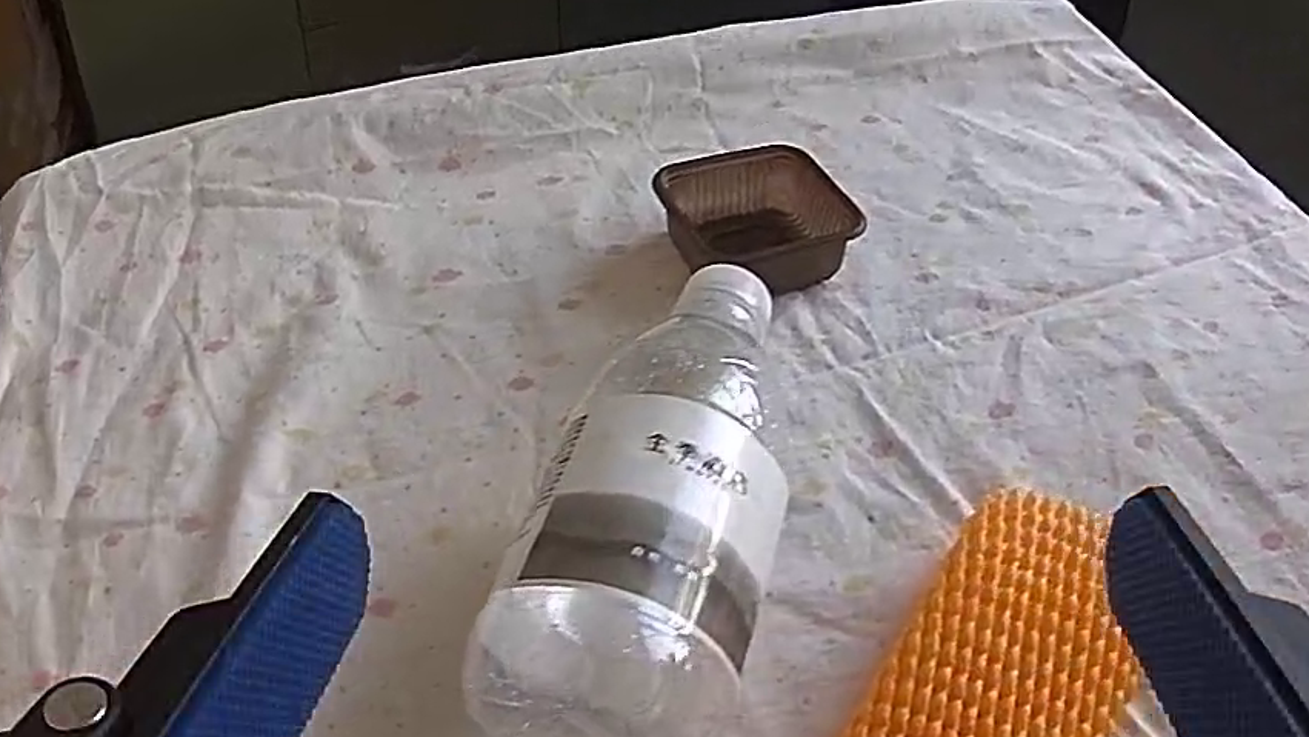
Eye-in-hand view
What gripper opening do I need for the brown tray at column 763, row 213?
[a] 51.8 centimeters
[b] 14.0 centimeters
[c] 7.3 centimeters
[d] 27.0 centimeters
c
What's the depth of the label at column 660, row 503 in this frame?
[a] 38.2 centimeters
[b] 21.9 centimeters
b
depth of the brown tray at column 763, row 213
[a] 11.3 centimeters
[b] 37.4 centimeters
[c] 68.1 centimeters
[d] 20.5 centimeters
b
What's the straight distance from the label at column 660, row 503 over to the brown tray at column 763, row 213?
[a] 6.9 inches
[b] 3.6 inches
a
